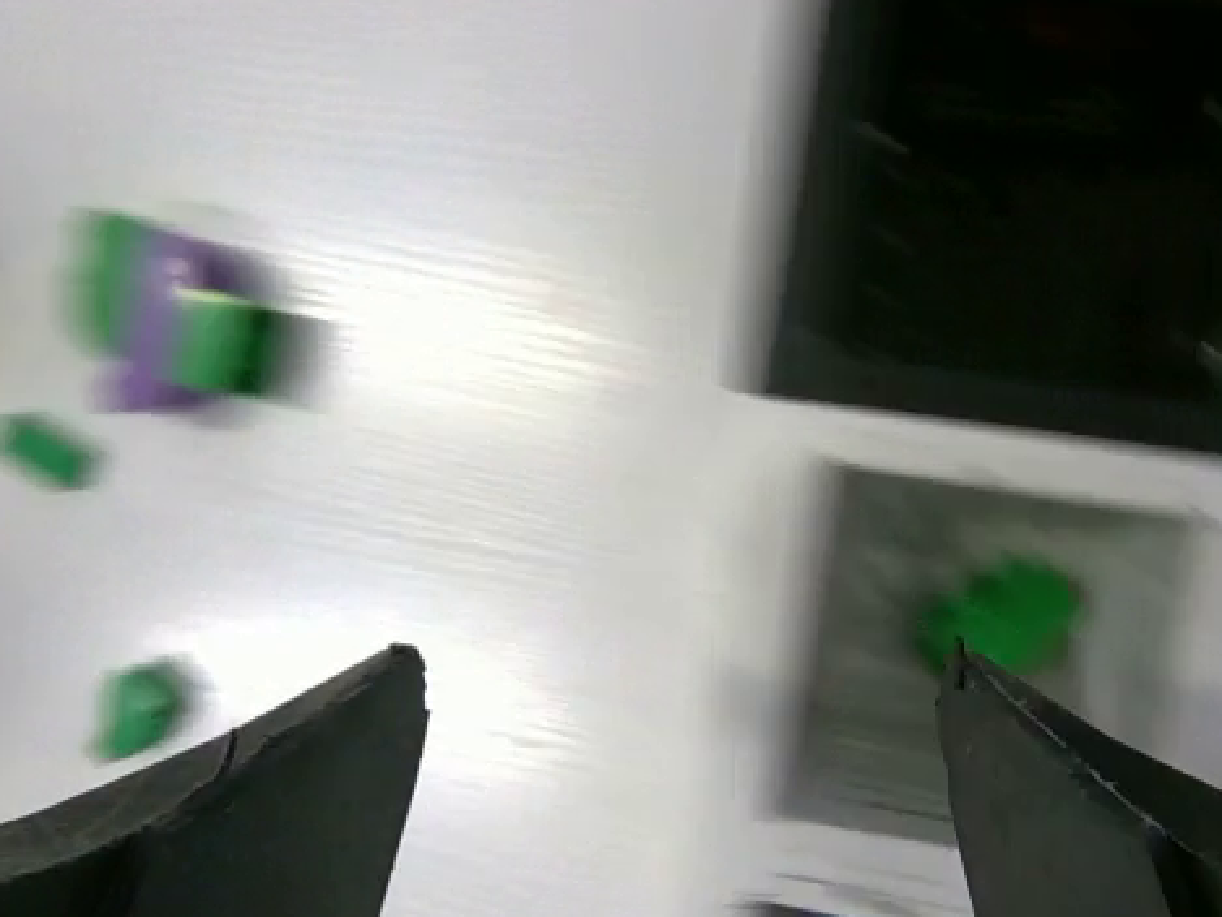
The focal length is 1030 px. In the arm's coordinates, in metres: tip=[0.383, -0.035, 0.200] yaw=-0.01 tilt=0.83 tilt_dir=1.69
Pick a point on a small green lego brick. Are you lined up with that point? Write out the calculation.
Small green lego brick: pixel (48, 451)
Going straight down, the gripper lands at: (732, 618)
Gap right in the picture ~ -0.264 m
Gap up in the picture ~ 0.039 m
Picture right, in the arm's axes = (cos(yaw), sin(yaw)) = (cos(-0.01), sin(-0.01)) = (1.000, -0.010)
Picture up, in the arm's axes = (-sin(yaw), cos(yaw)) = (0.010, 1.000)
Move = gap right * picture right + gap up * picture up = -0.264 * (1.000, -0.010) + 0.039 * (0.010, 1.000) = (-0.264, 0.042) m
New position = tip + move = (0.383, -0.035) + (-0.264, 0.042) = (0.119, 0.007) m
Length of the move = sqrt((-0.264)**2 + 0.042**2) = 0.267 m
Lined up (within 0.02 m)? 0.267 >= 0.02, so no
